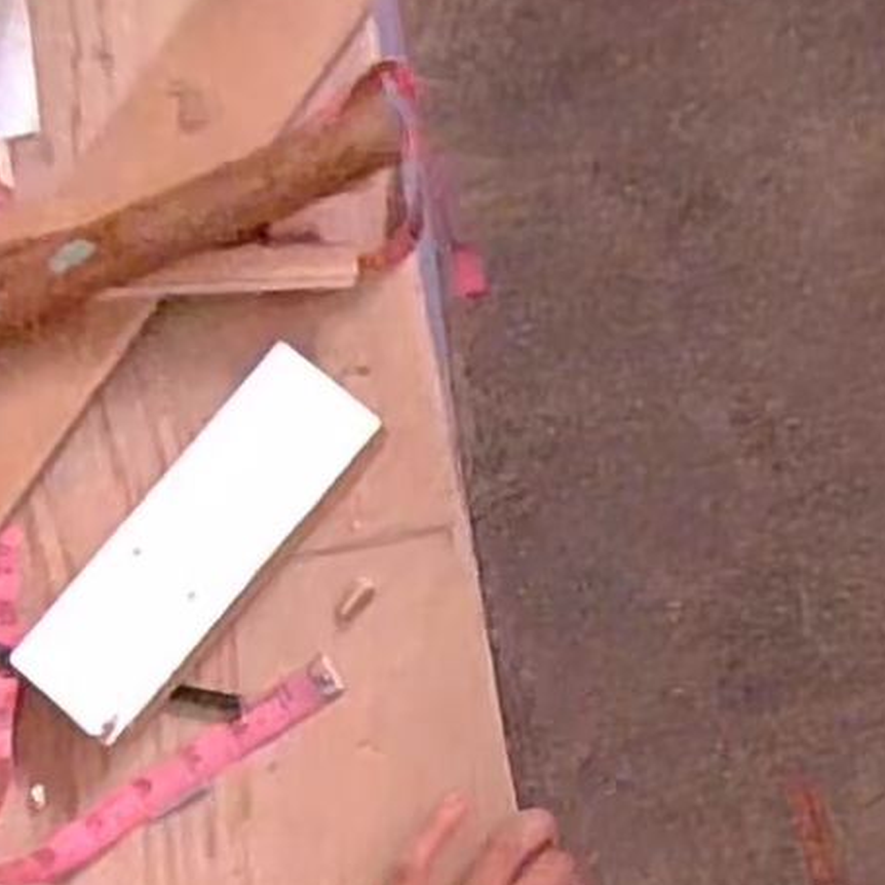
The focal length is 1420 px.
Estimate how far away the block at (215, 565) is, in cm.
65.3
